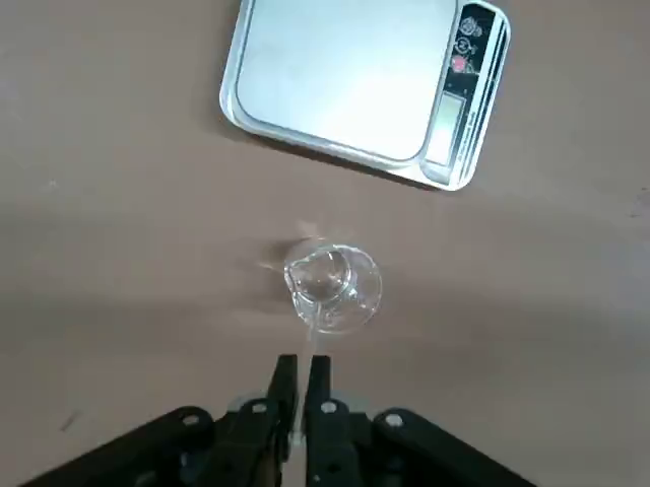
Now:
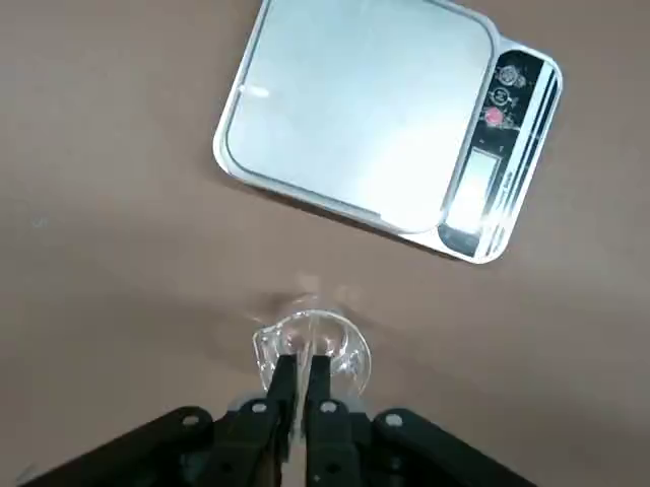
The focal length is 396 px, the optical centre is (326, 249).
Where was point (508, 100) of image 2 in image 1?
[469, 49]
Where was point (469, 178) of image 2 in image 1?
[441, 118]
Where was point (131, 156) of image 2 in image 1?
[135, 116]
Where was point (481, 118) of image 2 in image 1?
[450, 64]
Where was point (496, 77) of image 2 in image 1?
[459, 28]
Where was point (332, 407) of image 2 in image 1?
on the gripper
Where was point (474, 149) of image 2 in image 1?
[445, 92]
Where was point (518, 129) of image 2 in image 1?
[478, 73]
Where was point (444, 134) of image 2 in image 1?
[421, 80]
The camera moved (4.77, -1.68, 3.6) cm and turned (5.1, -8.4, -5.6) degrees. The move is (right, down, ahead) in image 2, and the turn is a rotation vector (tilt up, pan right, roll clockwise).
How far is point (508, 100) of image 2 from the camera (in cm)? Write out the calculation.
Same point in image 1: (469, 49)
Lens distortion: small
Without the rotation = (469, 49) rotated by (-5.1, 8.4, 5.6) degrees = (550, 97)
Shift in x = 550 - 508 = 42 px
Pixels from centre = 550 - 326 = 224 px
Depth = (focal length * move right - pixels from centre * move ahead) / shift = (396 * 4.77 - 224 * 3.6) / 42 = (1888.92 - 806.4) / 42 = 1082.52 / 42 = 25.8 cm
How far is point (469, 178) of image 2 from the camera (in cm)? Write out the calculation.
Same point in image 1: (441, 118)
Lens distortion: small
Without the rotation = (441, 118) rotated by (-5.1, 8.4, 5.6) degrees = (515, 165)
Shift in x = 515 - 469 = 46 px
Pixels from centre = 515 - 326 = 189 px
Depth = (focal length * move right - pixels from centre * move ahead) / shift = (396 * 4.77 - 189 * 3.6) / 46 = (1888.92 - 680.4) / 46 = 1208.52 / 46 = 26.3 cm
